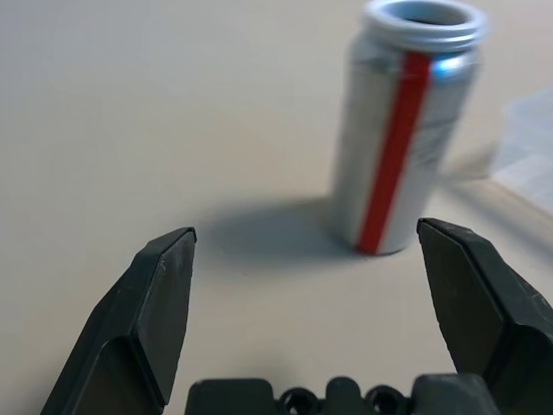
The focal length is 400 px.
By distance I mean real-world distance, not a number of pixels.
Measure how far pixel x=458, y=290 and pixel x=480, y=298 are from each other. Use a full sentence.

The estimated distance from pixel x=480, y=298 to pixel x=458, y=290 is 1.1 centimeters.

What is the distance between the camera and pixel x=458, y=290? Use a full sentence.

The camera is separated from pixel x=458, y=290 by 9.6 centimeters.

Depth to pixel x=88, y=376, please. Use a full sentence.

In camera coordinates, pixel x=88, y=376 has a depth of 6.9 centimeters.

